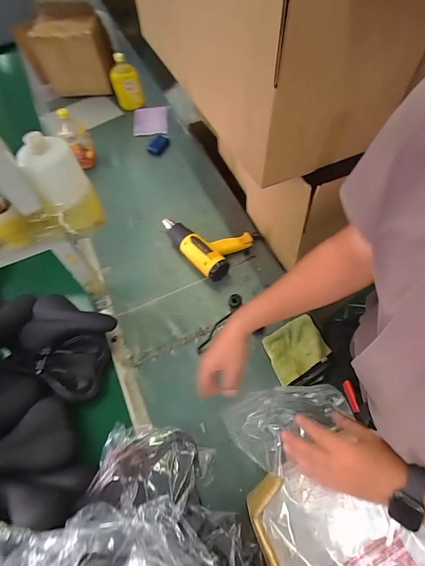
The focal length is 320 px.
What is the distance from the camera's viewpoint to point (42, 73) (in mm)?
1638

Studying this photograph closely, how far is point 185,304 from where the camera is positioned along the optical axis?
0.92 m

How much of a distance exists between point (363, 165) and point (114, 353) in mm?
731

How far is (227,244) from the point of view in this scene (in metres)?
0.96

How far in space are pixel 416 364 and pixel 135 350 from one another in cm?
68.8

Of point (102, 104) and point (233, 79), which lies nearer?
point (233, 79)

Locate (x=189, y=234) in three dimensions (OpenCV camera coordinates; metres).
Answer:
(-0.069, -0.147, 0.962)

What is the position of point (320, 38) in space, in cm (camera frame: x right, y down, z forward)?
(15.0, -34.1, 44.1)

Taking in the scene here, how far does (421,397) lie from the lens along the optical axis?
0.32 metres

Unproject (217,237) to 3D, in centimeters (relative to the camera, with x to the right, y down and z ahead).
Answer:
(1.6, -15.1, 106.6)

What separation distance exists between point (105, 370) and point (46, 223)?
1.270 feet

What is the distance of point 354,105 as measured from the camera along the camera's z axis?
567mm

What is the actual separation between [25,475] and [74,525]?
199mm

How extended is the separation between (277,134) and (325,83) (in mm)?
103

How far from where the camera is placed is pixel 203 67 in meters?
0.40

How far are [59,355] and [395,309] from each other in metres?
0.75

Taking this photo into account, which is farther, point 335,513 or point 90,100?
point 90,100

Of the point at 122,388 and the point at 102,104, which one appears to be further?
the point at 102,104

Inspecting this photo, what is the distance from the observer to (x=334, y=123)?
580mm

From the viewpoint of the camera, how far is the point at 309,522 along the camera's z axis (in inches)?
23.47

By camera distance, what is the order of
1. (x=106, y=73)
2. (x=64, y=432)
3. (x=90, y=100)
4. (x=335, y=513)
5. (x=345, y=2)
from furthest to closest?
(x=90, y=100), (x=106, y=73), (x=64, y=432), (x=335, y=513), (x=345, y=2)

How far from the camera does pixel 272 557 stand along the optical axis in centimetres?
45.6

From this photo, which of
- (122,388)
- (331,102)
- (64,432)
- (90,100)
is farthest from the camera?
(90,100)
